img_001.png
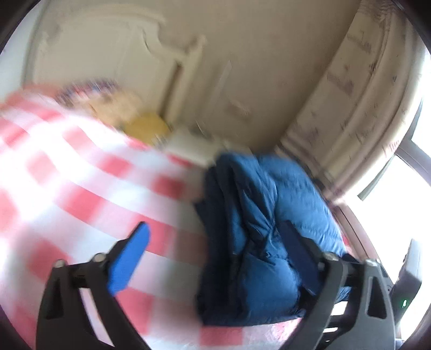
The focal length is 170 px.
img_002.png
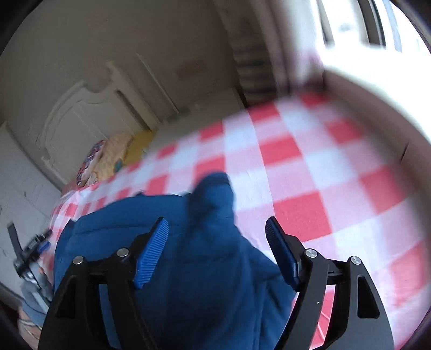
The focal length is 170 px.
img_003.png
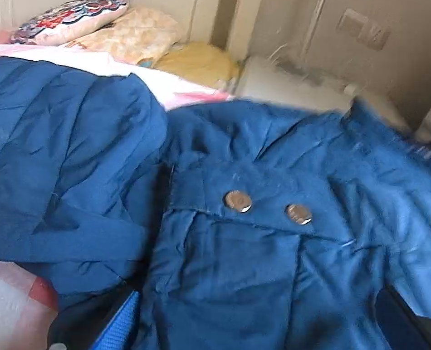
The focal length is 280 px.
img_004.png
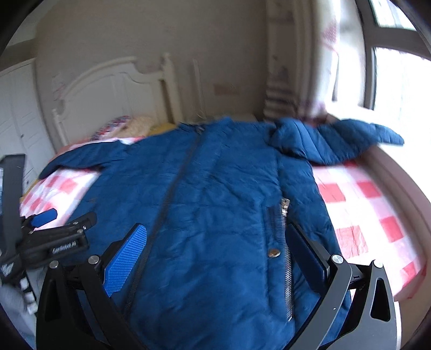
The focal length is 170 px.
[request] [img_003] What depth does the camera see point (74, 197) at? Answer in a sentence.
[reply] Point (74, 197) sits about 114 millimetres away.
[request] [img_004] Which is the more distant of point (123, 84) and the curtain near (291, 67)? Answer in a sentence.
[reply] My answer is point (123, 84).
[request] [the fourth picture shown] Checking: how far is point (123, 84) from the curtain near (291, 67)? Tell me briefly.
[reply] Approximately 1219 millimetres.
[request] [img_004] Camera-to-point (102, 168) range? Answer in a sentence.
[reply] The depth is 451 millimetres.
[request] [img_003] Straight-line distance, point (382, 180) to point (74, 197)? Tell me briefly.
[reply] roughly 201 millimetres
